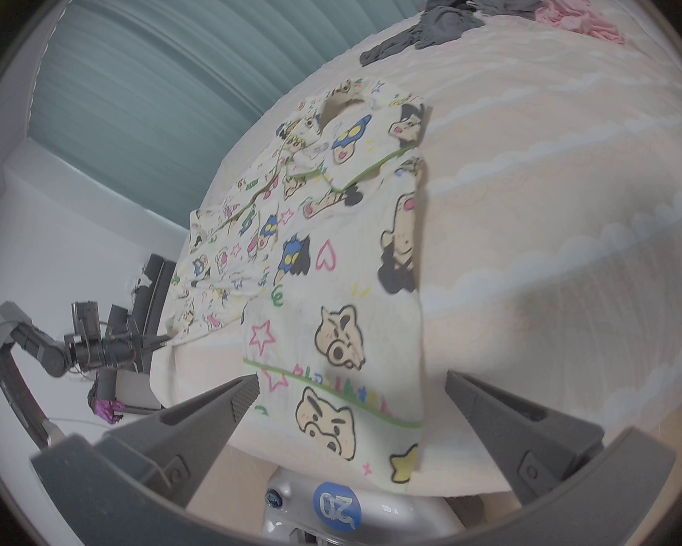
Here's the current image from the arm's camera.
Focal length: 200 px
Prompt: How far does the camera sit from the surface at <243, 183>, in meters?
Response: 0.419m or so.

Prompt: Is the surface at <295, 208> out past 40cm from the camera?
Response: Nope

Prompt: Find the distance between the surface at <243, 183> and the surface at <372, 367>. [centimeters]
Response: It's about 47.5cm.

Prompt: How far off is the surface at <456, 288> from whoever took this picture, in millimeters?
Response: Around 96mm.

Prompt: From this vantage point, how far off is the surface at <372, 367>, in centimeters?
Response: The camera is 10.3cm from the surface at <372, 367>.

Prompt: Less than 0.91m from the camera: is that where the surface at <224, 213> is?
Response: Yep

